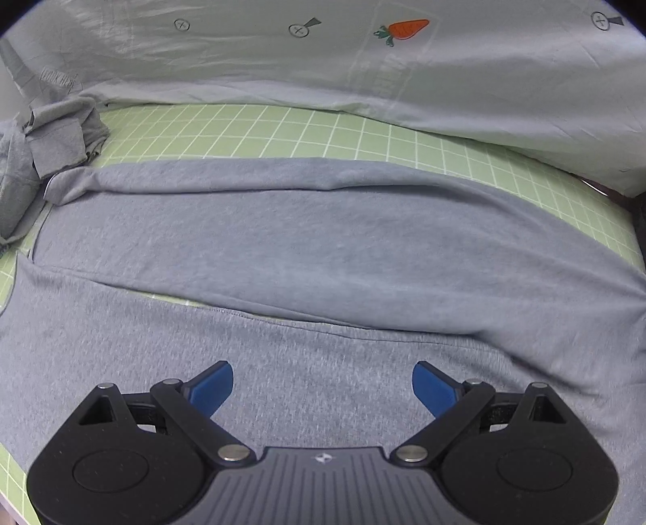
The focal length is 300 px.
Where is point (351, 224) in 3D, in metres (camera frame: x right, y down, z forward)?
(0.027, -0.064, 0.279)

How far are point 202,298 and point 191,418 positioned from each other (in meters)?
0.188

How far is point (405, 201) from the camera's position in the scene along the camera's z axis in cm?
29.3

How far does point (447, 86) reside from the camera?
0.985 feet

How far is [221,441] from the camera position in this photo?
2.39 inches

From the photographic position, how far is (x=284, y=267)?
251 millimetres

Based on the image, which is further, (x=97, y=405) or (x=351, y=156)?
(x=351, y=156)

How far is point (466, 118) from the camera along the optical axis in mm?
330

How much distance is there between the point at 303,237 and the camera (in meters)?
0.272

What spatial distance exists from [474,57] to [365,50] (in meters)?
0.141

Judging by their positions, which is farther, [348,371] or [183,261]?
[183,261]

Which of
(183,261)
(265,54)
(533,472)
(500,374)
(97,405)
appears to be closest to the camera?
(533,472)

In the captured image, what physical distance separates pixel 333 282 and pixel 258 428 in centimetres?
12.9

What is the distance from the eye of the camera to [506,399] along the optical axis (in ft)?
0.258

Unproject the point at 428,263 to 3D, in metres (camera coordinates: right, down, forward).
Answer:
(0.092, -0.024, 0.250)

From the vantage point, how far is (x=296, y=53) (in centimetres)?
32.2

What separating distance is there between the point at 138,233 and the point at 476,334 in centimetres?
34.4

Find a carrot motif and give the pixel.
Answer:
(404, 28)

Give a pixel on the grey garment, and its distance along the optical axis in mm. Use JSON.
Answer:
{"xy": [323, 250], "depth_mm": 260}
